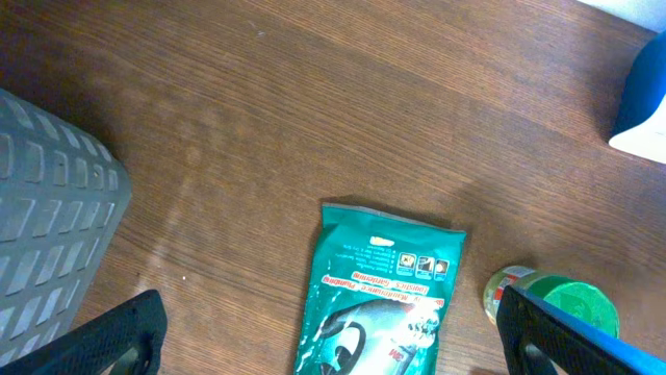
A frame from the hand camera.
Along the tool axis, the green packet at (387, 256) sits beyond the tool tip by 18.1 cm.
The green-lidded jar lies ahead of the gripper tips, along the gripper axis, by 12.3 cm.
To bring the tool in line with the green packet, nudge it right.
